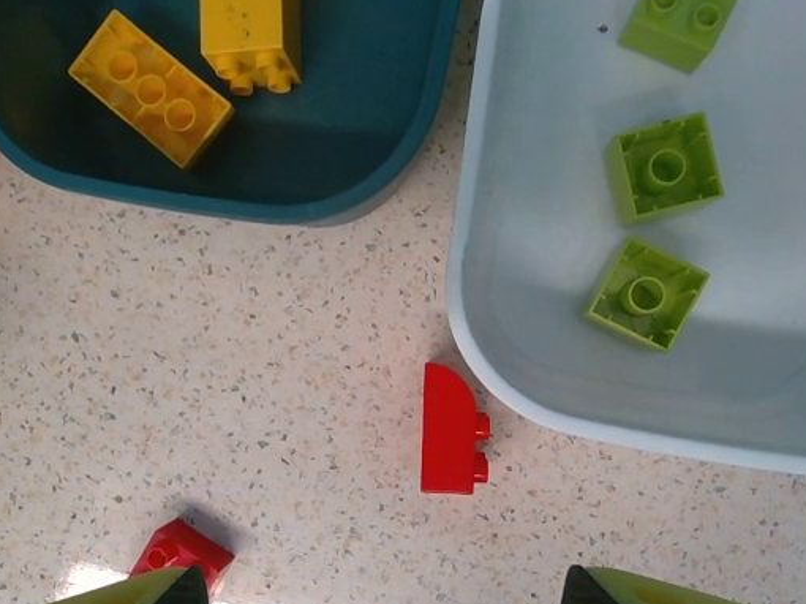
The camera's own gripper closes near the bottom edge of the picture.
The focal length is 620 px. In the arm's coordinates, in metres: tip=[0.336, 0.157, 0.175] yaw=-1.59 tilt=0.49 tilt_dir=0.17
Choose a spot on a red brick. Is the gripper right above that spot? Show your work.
Red brick: pixel (449, 430)
Going straight down, the gripper lands at: (419, 470)
Offset right in the image ≈ 0.011 m
Offset up in the image ≈ 0.014 m
Image right, in the arm's axes = (cos(yaw), sin(yaw)) = (cos(-1.59), sin(-1.59)) = (-0.019, -1.000)
Image up, in the arm's axes = (-sin(yaw), cos(yaw)) = (1.000, -0.019)
Move = offset right · image right + offset up · image up = 0.011 · (-0.019, -1.000) + 0.014 · (1.000, -0.019) = (0.014, -0.011) m
New position = tip + move = (0.336, 0.157) + (0.014, -0.011) = (0.350, 0.146) m
Distance to move = √(0.014² + (-0.011)²) = 0.018 m
Lined up (within 0.02 m)? 0.018 < 0.02, so yes
